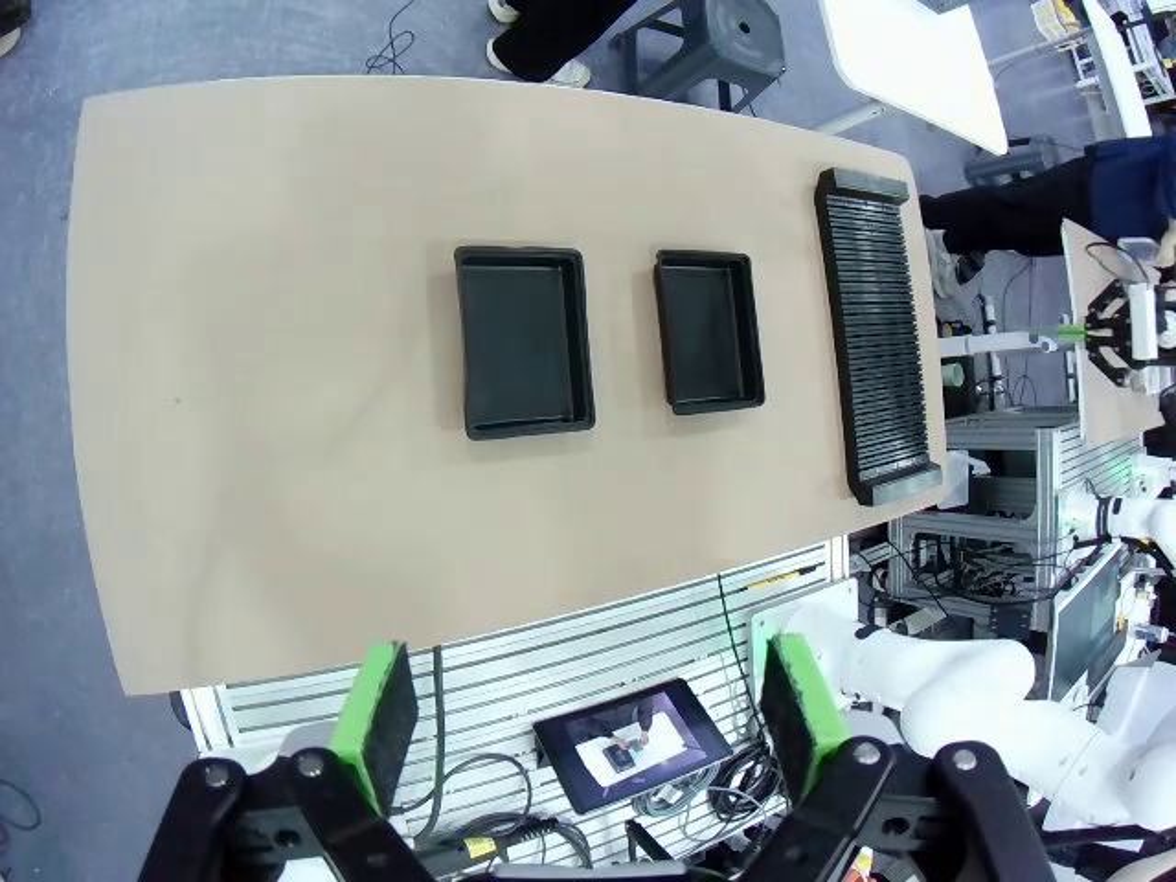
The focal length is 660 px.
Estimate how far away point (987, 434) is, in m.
1.820
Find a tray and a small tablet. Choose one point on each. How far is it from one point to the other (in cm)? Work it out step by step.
Tray: pixel (520, 294), depth ≈ 67.9 cm
Small tablet: pixel (618, 748), depth ≈ 83.3 cm
Difference in the image plane ≈ 57.6 cm
Depth difference = 83.3 - 67.9 = 15.4 cm
Straight-line distance = sqrt(difference in the image plane^2 + depth difference^2) = sqrt(57.6^2 + 15.4^2) = 59.6 cm
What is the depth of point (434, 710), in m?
0.746
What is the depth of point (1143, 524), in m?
1.309
